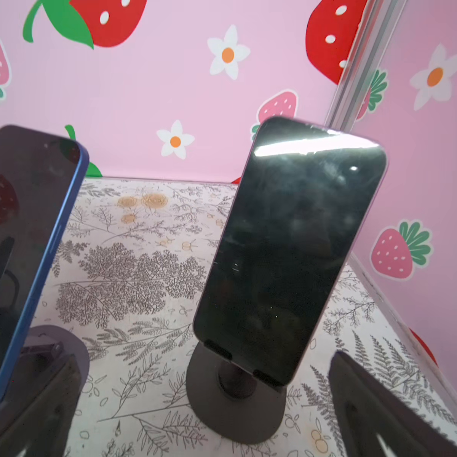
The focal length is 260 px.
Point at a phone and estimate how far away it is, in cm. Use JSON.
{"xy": [313, 170], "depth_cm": 14.1}
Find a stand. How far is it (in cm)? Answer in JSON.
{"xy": [237, 405], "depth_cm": 20.0}
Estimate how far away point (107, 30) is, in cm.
35.5
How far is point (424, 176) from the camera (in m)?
0.306
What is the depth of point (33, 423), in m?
0.071
